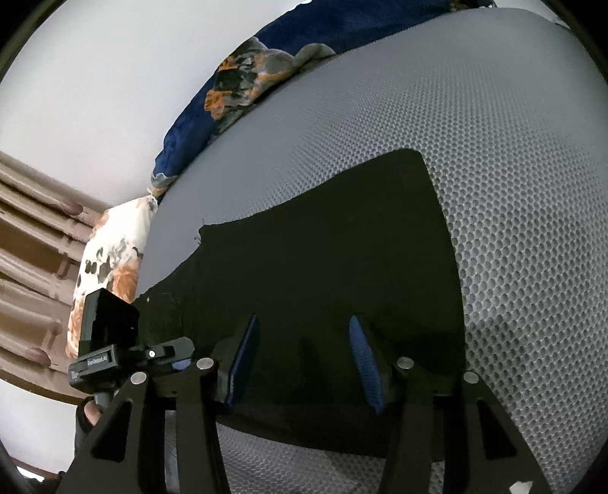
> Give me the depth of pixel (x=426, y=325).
11.7 cm.
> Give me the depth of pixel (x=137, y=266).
57.5 cm.
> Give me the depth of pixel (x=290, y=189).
23.5 cm.
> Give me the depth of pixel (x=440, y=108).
15.0 cm.
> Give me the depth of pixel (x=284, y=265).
19.9 cm.
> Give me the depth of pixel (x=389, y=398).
6.3 cm.
